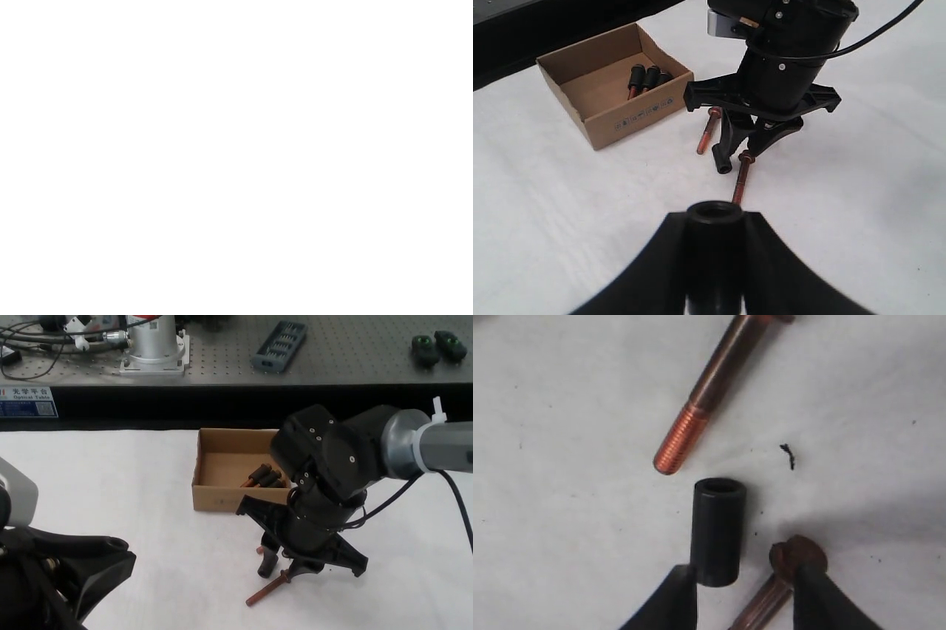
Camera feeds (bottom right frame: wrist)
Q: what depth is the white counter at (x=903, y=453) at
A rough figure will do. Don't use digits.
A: thirteen centimetres
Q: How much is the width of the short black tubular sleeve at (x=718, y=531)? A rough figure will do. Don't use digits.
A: two centimetres
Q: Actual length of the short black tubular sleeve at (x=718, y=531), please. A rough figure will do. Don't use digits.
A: four centimetres
